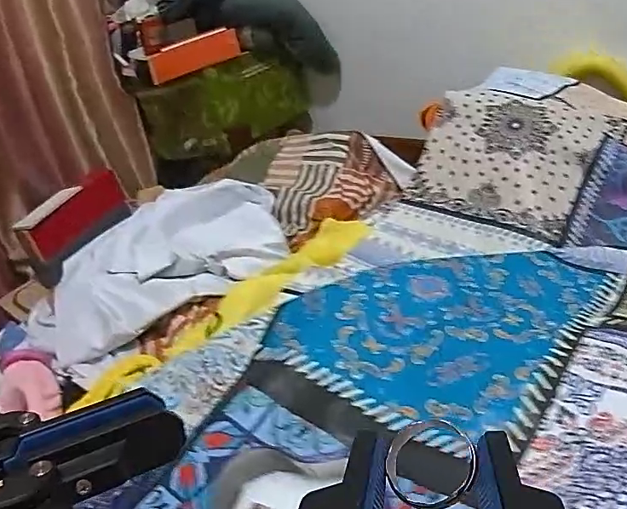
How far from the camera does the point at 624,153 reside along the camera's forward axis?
591 mm

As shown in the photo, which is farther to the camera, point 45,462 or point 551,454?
point 551,454

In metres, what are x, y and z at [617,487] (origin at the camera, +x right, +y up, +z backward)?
(0.144, -0.112, -0.206)

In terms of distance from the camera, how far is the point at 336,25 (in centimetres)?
171.4

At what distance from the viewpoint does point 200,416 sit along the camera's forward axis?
0.40 metres

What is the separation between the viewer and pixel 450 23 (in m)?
1.47

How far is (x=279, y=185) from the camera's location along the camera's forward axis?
1.20m

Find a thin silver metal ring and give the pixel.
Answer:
(433, 466)

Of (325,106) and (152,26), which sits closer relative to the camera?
(152,26)

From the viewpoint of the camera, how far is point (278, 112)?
1.79 m

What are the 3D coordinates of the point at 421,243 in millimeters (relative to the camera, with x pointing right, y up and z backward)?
(129, 15, -626)

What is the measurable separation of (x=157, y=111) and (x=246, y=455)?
5.457ft

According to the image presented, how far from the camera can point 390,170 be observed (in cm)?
108.4

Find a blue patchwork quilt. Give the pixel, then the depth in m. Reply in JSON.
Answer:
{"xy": [457, 319], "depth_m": 0.393}

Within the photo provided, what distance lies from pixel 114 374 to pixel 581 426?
0.59m

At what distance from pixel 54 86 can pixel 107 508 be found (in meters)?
1.73

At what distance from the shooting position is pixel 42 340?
821 mm

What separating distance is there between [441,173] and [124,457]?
1.969 ft

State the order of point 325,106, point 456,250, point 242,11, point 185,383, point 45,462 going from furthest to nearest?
1. point 325,106
2. point 242,11
3. point 456,250
4. point 185,383
5. point 45,462
